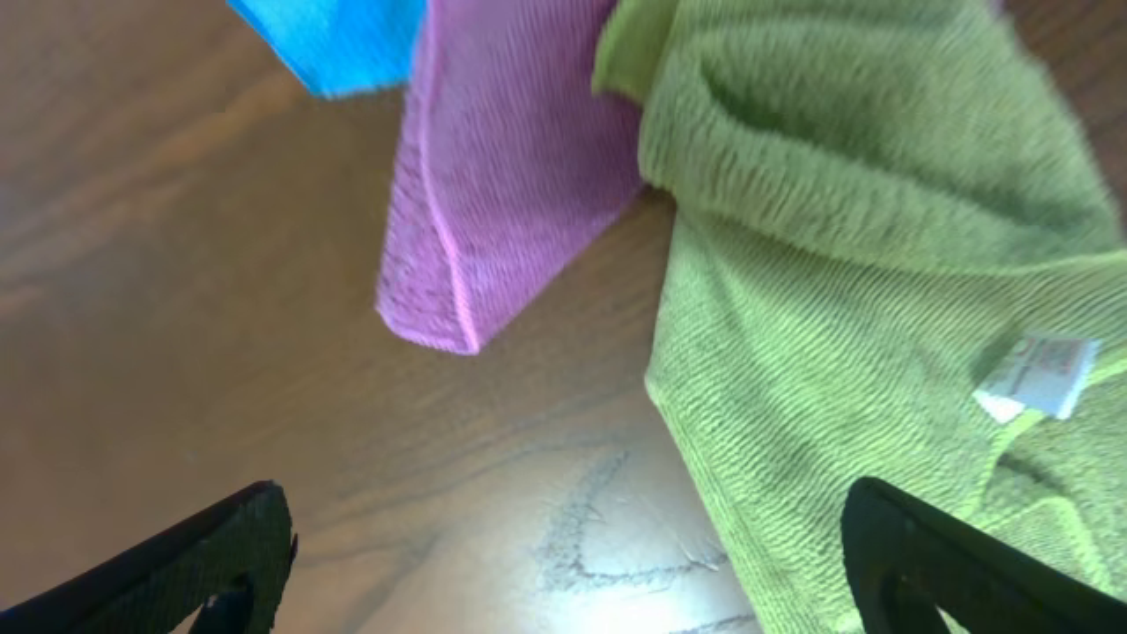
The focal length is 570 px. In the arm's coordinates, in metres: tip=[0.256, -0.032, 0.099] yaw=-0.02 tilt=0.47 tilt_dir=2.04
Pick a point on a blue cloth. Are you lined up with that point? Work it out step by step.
Blue cloth: at (342, 41)
Spot straight below the gripper: (632, 407)
Error right in the picture ~ -0.112 m
Error up in the picture ~ 0.137 m
Picture right, in the arm's axes = (cos(yaw), sin(yaw)) = (cos(-0.02), sin(-0.02)) = (1.000, -0.020)
Picture up, in the arm's axes = (-sin(yaw), cos(yaw)) = (0.020, 1.000)
Move = error right * picture right + error up * picture up = -0.112 * (1.000, -0.020) + 0.137 * (0.020, 1.000) = (-0.109, 0.139) m
New position = tip + move = (0.256, -0.032) + (-0.109, 0.139) = (0.147, 0.107) m
Length of the move = sqrt((-0.109)**2 + 0.139**2) = 0.177 m
Lined up (within 0.02 m)? 0.177 >= 0.02, so no
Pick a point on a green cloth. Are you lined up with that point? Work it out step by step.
Green cloth: at (867, 152)
Spot straight below the gripper: (632, 407)
Error right in the picture ~ 0.064 m
Error up in the picture ~ 0.075 m
Picture right, in the arm's axes = (cos(yaw), sin(yaw)) = (cos(-0.02), sin(-0.02)) = (1.000, -0.020)
Picture up, in the arm's axes = (-sin(yaw), cos(yaw)) = (0.020, 1.000)
Move = error right * picture right + error up * picture up = 0.064 * (1.000, -0.020) + 0.075 * (0.020, 1.000) = (0.066, 0.074) m
New position = tip + move = (0.256, -0.032) + (0.066, 0.074) = (0.322, 0.042) m
Length of the move = sqrt(0.066**2 + 0.074**2) = 0.099 m
Lined up (within 0.02 m)? 0.099 >= 0.02, so no
